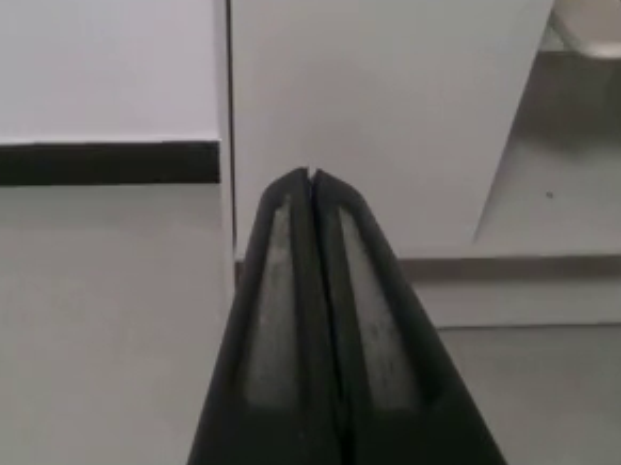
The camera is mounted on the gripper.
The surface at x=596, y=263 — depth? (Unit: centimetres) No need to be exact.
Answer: 96 cm
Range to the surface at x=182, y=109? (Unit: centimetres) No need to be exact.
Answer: 96 cm
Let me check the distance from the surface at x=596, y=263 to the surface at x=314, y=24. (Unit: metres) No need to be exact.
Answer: 0.58 m
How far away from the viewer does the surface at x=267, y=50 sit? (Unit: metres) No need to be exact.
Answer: 0.57 m
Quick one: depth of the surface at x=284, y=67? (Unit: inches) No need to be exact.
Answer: 23 in
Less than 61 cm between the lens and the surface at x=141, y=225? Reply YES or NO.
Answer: NO
